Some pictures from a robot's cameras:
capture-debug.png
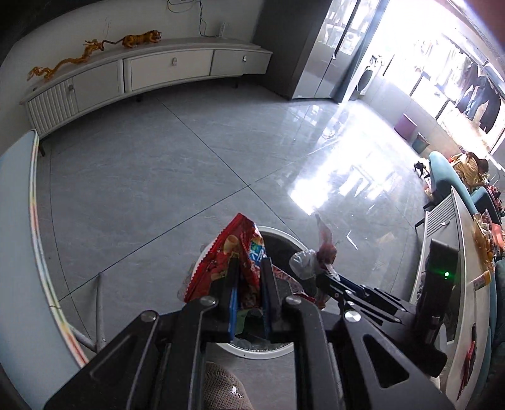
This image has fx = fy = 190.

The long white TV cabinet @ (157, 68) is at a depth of 82.1cm.
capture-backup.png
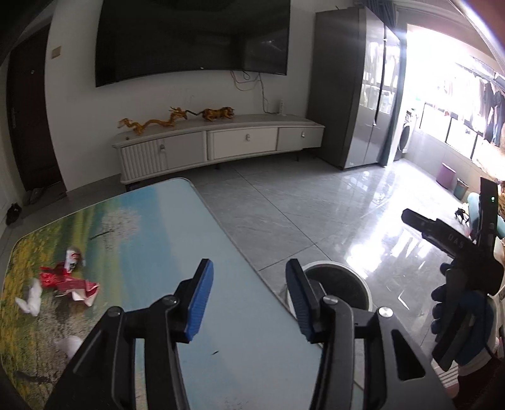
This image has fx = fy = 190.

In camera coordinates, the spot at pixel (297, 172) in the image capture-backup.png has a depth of 163.0cm.
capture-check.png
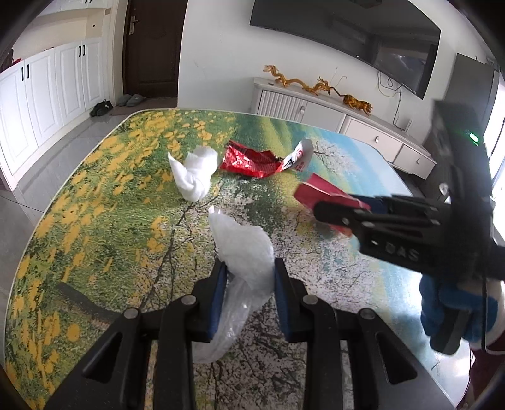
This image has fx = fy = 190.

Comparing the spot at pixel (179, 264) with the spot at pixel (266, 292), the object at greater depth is the spot at pixel (179, 264).
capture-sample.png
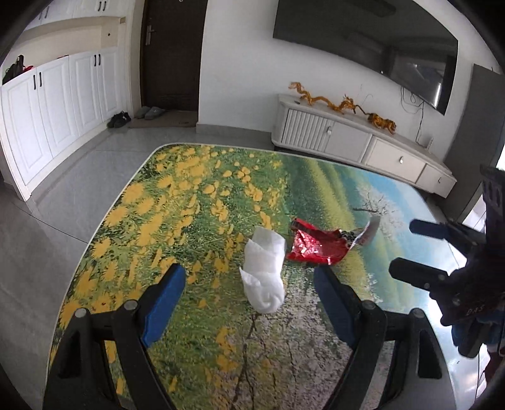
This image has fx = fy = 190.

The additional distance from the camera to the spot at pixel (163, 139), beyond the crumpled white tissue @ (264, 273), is 122.8cm.
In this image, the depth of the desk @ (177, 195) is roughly 23.4cm.
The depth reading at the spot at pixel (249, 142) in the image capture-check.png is 28.4cm.
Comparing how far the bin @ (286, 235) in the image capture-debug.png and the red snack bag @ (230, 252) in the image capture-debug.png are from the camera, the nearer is the red snack bag.
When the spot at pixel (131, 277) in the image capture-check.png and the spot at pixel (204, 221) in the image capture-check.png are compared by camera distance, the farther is the spot at pixel (204, 221) in the image capture-check.png.
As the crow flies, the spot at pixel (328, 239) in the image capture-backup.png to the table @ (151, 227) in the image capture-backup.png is 92.7cm.
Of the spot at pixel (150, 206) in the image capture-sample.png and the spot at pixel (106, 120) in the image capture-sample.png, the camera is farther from the spot at pixel (106, 120) in the image capture-sample.png.
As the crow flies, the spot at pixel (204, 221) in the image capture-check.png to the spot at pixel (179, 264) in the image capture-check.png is 4.6cm.
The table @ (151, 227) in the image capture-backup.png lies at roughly 32.8cm from the camera.
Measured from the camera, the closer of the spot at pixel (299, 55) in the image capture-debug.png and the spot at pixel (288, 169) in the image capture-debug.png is the spot at pixel (288, 169) in the image capture-debug.png.
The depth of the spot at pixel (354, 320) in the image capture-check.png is 6.4cm.
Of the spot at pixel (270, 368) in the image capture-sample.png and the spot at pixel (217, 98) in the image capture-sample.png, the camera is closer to the spot at pixel (270, 368) in the image capture-sample.png.
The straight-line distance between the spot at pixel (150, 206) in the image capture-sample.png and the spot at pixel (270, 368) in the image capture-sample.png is 21.2cm.
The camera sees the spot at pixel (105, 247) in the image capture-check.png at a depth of 13.2cm.
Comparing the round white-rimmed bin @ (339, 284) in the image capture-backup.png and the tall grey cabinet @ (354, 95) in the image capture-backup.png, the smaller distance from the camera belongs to the round white-rimmed bin.
